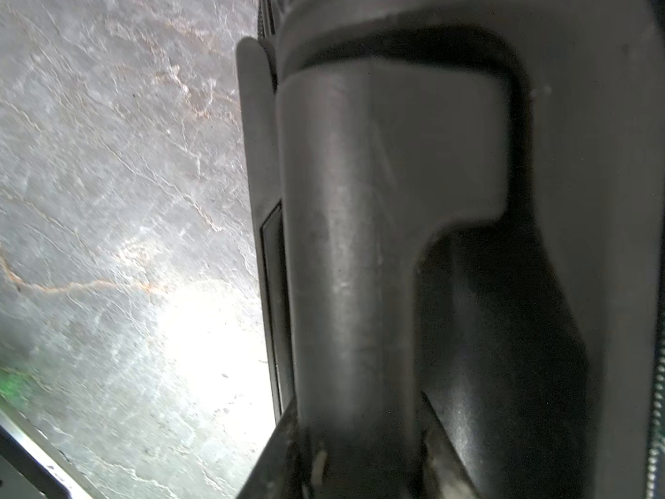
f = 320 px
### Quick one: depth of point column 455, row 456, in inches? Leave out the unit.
2.7

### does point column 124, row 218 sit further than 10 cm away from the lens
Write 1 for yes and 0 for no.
1

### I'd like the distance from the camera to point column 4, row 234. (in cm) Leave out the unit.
24.0

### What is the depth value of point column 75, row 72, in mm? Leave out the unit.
231

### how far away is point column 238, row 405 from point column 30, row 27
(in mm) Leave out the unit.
294

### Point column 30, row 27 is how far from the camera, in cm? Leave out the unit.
22.6

